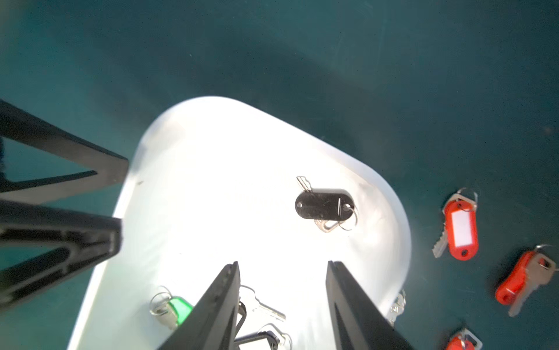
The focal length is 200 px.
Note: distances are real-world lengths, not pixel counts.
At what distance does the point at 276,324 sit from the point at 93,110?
252 millimetres

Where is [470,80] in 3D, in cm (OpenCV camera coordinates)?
(15.2, -6.6, 15.3)

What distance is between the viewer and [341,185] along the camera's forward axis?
16.3 centimetres

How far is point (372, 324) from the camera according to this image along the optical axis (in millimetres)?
62

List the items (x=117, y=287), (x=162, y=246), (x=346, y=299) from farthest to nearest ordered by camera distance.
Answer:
1. (x=162, y=246)
2. (x=117, y=287)
3. (x=346, y=299)

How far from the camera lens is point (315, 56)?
0.162m

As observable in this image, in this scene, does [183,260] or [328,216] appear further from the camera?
[183,260]

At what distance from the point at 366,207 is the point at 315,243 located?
52 mm

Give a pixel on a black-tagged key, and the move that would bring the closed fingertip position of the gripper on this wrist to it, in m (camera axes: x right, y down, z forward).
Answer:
(323, 204), offset (0.033, -0.025, 0.068)

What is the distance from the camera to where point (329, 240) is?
0.169 m

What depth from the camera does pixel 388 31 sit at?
0.155 metres

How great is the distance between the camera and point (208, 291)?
74 mm

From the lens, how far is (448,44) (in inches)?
6.00

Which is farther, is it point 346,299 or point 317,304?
point 317,304

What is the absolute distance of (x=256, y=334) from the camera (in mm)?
185

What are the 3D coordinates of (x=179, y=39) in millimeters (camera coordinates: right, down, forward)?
(-86, -107, 171)

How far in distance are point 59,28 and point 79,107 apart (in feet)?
0.222

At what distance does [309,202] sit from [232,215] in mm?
70
